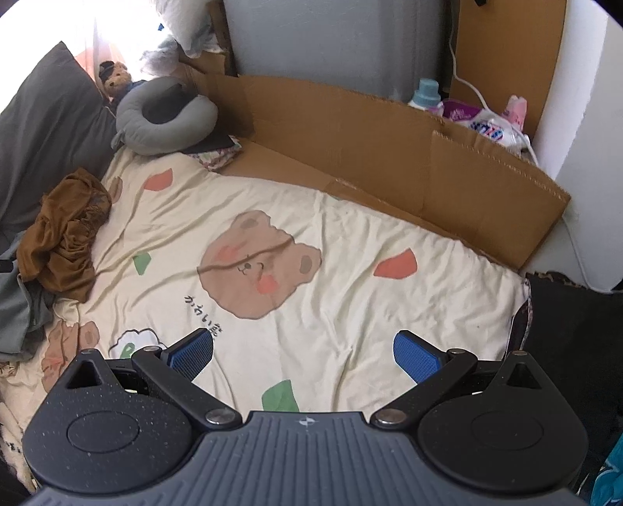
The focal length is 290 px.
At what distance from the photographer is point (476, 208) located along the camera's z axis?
1.382 ft

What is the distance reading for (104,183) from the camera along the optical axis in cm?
62.1

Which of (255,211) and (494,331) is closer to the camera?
(494,331)

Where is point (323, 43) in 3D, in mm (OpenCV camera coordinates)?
(27, -433, 442)

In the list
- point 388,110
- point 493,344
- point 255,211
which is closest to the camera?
point 493,344

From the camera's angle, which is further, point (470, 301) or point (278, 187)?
point (278, 187)

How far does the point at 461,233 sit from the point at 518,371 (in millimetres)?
482

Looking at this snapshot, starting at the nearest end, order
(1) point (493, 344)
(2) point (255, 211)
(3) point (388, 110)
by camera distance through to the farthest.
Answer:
1. (1) point (493, 344)
2. (3) point (388, 110)
3. (2) point (255, 211)

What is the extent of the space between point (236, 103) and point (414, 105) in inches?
18.31

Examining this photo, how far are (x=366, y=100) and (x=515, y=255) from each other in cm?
38.2

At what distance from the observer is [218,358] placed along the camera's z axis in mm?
409

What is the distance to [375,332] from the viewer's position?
415 mm

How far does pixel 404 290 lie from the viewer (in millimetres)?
448

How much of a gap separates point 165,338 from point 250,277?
18.2 centimetres

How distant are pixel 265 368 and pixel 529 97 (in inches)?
31.02

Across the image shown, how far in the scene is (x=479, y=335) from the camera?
1.261 ft

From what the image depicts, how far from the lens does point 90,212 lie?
1.775ft

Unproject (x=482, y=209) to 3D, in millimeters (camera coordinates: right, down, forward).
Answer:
(287, -92, 413)

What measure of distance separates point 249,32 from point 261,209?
439mm

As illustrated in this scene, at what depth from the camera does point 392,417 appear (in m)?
0.06

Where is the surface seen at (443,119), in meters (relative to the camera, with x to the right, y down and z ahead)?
(0.215, -0.235, 0.386)

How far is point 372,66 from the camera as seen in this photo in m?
0.44

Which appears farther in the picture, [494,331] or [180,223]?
[180,223]
